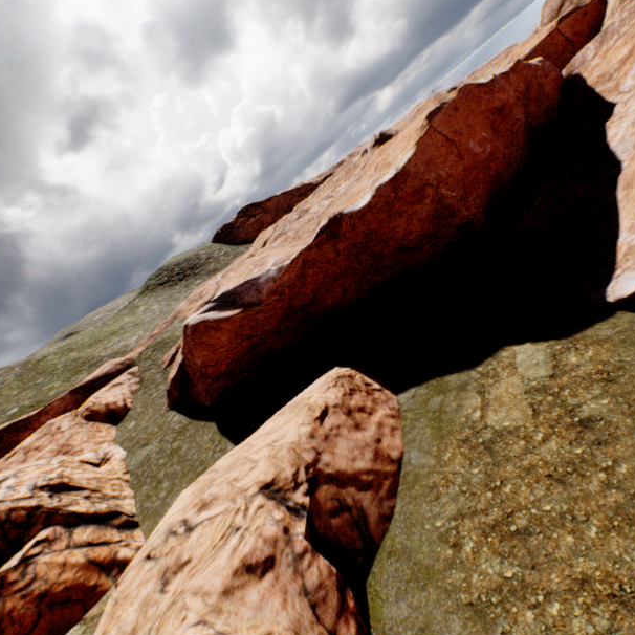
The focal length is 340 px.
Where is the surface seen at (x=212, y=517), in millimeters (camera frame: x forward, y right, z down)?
(11065, -3423, 6479)

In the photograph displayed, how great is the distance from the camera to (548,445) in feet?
35.3

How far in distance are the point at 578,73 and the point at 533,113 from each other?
5457mm

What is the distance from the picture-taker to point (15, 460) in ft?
76.8

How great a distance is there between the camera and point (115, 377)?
33.1m

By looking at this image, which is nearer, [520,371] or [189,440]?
[520,371]

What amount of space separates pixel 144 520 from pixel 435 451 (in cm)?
1454

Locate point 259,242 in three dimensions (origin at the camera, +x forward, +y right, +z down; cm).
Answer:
(3279, -566, -740)

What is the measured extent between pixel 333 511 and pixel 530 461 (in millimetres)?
6523

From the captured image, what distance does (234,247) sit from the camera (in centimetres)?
6271

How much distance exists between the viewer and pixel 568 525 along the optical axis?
892 cm

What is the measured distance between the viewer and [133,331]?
44.8m

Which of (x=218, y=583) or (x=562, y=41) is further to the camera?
(x=562, y=41)

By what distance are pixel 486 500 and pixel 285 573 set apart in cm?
636

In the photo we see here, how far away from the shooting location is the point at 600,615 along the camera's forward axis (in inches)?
290

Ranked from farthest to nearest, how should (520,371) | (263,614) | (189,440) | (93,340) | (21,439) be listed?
1. (93,340)
2. (21,439)
3. (189,440)
4. (520,371)
5. (263,614)

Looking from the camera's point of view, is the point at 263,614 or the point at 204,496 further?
the point at 204,496

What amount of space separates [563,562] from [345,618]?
5.62m

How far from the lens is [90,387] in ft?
104

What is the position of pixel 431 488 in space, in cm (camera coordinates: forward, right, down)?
(1148, 390, 583)

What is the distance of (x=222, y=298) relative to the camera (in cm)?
2137

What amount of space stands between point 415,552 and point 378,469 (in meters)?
2.80

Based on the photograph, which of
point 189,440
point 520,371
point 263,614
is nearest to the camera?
point 263,614
